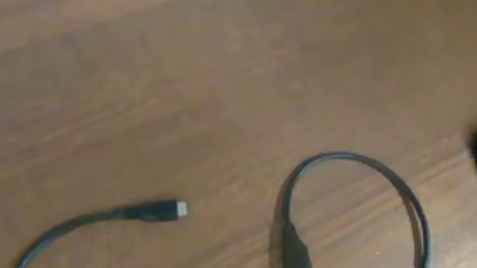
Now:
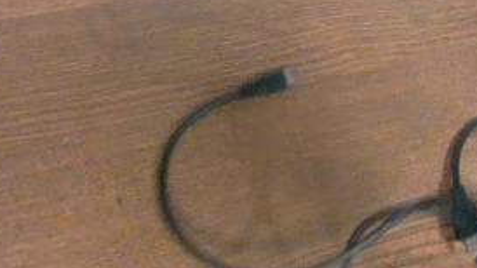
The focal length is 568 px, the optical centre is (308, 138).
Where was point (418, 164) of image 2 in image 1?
[241, 192]
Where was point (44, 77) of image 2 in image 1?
out of view
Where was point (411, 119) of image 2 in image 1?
[227, 150]
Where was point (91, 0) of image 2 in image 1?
out of view
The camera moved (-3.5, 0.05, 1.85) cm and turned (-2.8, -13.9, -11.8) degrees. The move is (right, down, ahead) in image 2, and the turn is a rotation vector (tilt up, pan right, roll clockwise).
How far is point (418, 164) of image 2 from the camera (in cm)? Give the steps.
In image 1: (241, 192)
Lens distortion: small
Corrected for the turn = (241, 192) rotated by (2.8, 13.9, 11.8) degrees = (372, 164)
Disparity in x = 372 − 418 = -46 px
Pixels from centre = 372 − 308 = 64 px
Depth = (focal length × move right − pixels from centre × move ahead) / disparity = (568 × (-3.5) − 64 × 1.85) / (-46) = (-1988 − 118.4) / (-46) = -2106.4 / (-46) = 45.8 cm
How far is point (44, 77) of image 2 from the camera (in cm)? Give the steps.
In image 1: out of view, so can't triangulate
Depth by eye ≈ 43.0 cm
